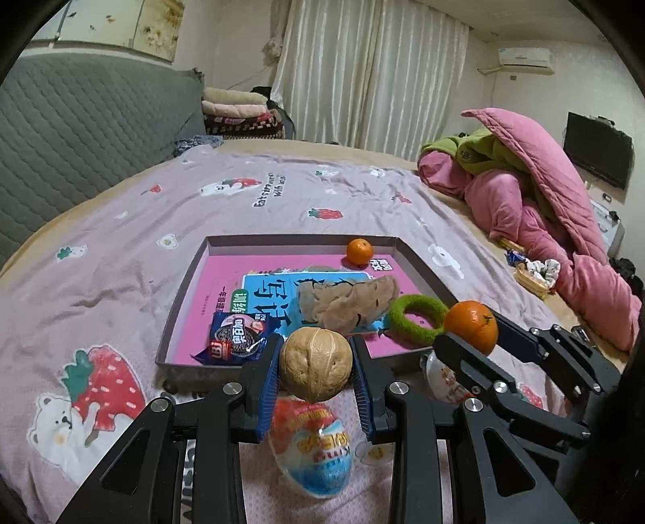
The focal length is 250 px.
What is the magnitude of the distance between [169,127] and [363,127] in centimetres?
211.0

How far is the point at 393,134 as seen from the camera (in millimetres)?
2440

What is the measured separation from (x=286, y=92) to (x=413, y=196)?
2276 mm

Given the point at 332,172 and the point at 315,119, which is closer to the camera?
the point at 332,172

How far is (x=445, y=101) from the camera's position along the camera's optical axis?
7.140 ft

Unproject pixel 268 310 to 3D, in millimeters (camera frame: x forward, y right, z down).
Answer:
(264, -54, 37)

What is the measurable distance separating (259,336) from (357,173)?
0.752 meters

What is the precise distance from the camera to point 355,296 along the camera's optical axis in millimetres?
219

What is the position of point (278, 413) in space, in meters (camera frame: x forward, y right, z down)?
(0.141, -0.026, 0.088)

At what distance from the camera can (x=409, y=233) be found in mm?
487

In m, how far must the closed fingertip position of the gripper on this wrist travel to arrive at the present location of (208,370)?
0.093

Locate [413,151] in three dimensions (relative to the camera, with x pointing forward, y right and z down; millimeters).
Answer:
(2567, 1131, -1499)

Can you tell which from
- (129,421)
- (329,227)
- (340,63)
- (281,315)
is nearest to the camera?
(129,421)

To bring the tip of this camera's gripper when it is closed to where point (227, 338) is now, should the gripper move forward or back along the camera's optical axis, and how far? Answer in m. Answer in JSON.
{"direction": "forward", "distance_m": 0.055}

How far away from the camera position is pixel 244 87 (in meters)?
1.987

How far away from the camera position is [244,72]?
1.890 meters

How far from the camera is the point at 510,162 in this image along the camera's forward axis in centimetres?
57.3

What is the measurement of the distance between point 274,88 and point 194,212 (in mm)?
2428

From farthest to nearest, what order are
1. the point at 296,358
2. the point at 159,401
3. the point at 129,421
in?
the point at 129,421 > the point at 296,358 > the point at 159,401

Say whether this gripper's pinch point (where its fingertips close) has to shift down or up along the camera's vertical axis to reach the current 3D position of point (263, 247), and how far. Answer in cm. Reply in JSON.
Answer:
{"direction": "up", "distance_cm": 7.7}

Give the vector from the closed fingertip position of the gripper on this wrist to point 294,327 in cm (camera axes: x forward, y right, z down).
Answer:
(11.5, -2.4, 1.6)

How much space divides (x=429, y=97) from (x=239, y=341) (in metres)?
3.222

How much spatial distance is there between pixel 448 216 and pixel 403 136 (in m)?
2.486

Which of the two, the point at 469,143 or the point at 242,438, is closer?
the point at 242,438

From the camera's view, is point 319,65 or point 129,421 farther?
point 319,65

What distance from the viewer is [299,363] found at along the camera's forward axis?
0.310ft

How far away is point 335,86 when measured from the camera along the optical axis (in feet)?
6.828
